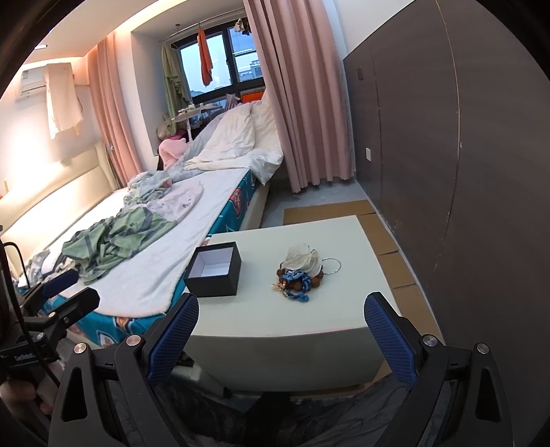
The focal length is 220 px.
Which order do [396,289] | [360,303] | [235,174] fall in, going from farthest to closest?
[235,174]
[396,289]
[360,303]

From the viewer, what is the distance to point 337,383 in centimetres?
44.1

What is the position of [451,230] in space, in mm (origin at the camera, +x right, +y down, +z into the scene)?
(608, 16, 563)

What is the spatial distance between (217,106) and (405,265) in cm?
252.5

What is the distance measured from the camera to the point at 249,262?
0.52 m

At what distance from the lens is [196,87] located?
242.0cm

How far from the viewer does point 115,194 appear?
2.01 meters

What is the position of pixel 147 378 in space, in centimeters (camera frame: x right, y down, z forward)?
(-4.4, 5.2, 5.0)

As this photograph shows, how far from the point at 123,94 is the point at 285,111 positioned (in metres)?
1.90

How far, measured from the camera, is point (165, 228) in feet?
2.51

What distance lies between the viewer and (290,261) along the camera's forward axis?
0.42m

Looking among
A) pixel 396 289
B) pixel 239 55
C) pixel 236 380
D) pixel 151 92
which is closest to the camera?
pixel 236 380

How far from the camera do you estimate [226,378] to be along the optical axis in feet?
1.51

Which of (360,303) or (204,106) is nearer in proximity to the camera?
(360,303)

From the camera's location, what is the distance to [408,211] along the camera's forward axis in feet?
3.06

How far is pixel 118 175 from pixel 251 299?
8.729 feet

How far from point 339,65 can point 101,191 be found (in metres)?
2.82

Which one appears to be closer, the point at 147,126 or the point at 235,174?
the point at 235,174

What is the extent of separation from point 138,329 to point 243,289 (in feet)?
0.91

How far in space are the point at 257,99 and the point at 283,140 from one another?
117.2cm

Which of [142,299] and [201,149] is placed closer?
[142,299]

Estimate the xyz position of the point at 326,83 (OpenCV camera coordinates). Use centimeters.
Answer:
(42.0, -118.6, 151.0)

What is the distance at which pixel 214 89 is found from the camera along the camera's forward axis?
2.50 m
